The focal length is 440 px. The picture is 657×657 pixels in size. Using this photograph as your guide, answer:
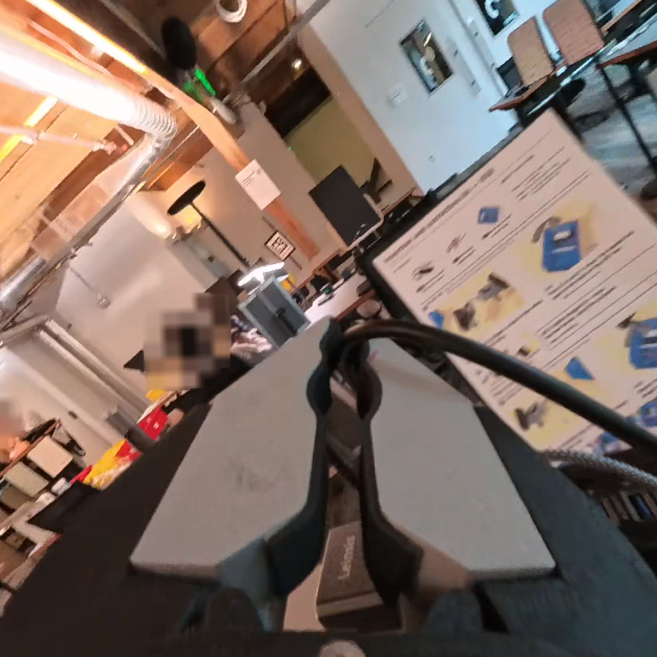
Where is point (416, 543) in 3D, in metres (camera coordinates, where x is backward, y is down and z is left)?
(-0.064, 0.033, -0.014)

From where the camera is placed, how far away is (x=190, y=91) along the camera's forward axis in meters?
4.509

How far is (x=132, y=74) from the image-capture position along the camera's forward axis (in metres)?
4.398

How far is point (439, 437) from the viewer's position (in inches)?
3.33

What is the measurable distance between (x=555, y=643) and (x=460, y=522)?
2.0 centimetres

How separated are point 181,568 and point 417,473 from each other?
4.1 centimetres

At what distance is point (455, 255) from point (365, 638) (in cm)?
57.2

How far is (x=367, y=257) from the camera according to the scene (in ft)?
2.028

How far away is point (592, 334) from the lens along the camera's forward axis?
20.50 inches

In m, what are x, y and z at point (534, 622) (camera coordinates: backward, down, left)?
(-0.054, 0.039, -0.027)

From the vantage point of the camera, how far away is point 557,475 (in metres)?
0.075

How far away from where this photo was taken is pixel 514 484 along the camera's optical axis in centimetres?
7.3

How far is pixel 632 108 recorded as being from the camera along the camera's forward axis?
156.53 inches

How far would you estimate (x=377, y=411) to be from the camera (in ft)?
0.307

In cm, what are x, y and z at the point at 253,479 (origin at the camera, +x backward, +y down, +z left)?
(-7.7, 2.7, 1.3)
